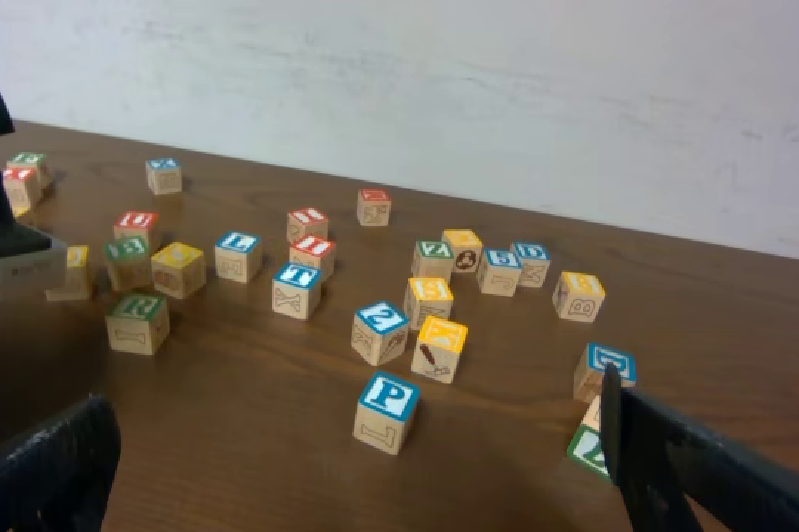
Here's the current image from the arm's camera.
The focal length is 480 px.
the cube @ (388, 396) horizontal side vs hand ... right
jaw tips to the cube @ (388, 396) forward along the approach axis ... 5.9 inches
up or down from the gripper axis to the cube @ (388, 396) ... down
